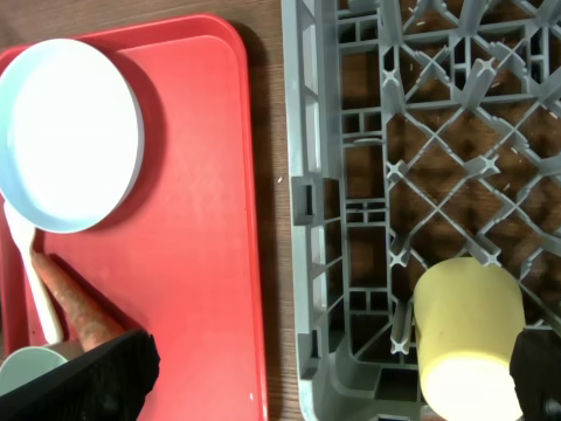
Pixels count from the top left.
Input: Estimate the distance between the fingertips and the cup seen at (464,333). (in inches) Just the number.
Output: 5.4
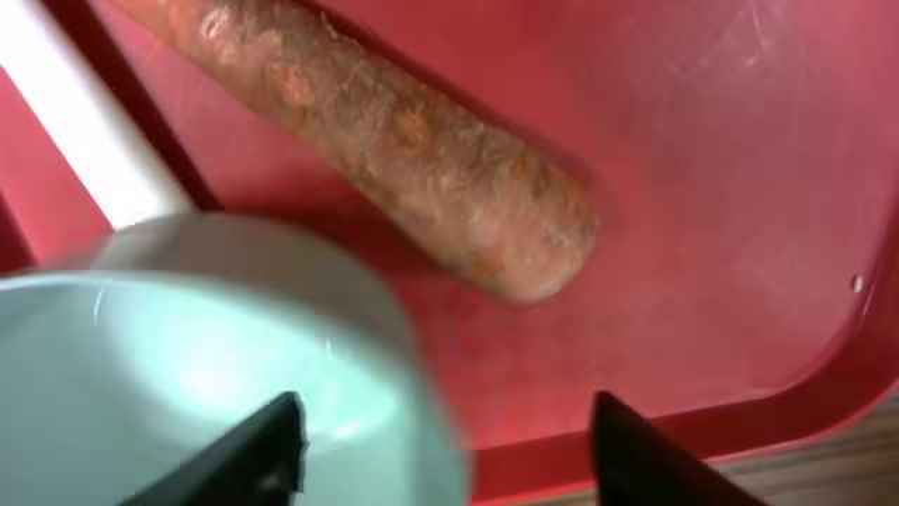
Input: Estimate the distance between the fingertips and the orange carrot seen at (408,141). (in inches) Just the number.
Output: 2.3
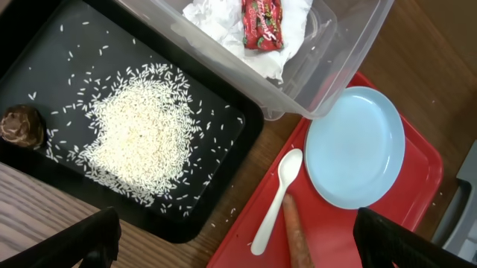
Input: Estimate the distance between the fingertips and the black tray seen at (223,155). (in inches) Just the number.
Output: 8.9
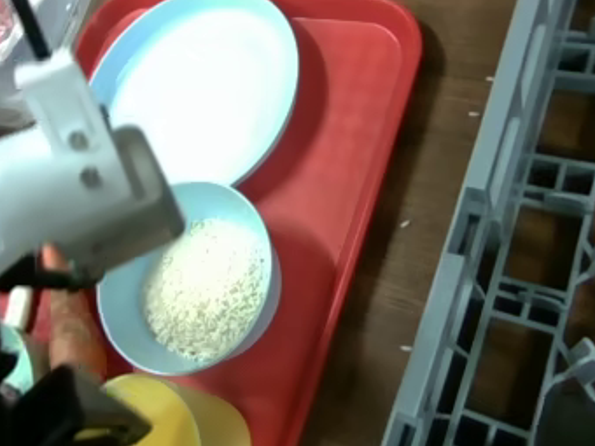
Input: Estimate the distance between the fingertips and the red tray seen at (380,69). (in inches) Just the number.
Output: 12.7
